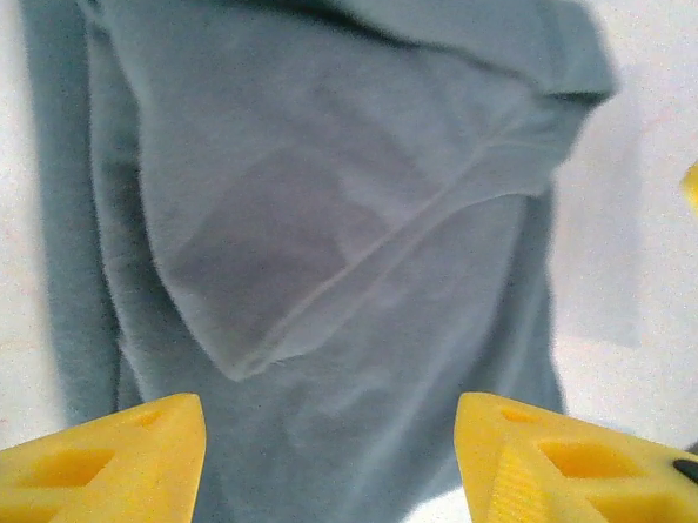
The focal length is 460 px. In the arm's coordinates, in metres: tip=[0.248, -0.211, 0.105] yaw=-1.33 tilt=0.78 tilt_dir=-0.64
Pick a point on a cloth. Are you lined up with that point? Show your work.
Cloth: at (357, 248)
Going straight down, the gripper lands at: (195, 355)
Error right in the picture ≈ 0.044 m
Error up in the picture ≈ 0.034 m
Picture right, in the arm's axes = (cos(yaw), sin(yaw)) = (cos(-1.33), sin(-1.33)) = (0.238, -0.971)
Picture up, in the arm's axes = (-sin(yaw), cos(yaw)) = (0.971, 0.238)
Move = error right * picture right + error up * picture up = 0.044 * (0.238, -0.971) + 0.034 * (0.971, 0.238) = (0.043, -0.035) m
New position = tip + move = (0.248, -0.211) + (0.043, -0.035) = (0.291, -0.246) m
Length of the move = sqrt(0.043^2 + (-0.035)^2) = 0.055 m
Lined up (within 0.02 m)? 0.055 >= 0.02, so no
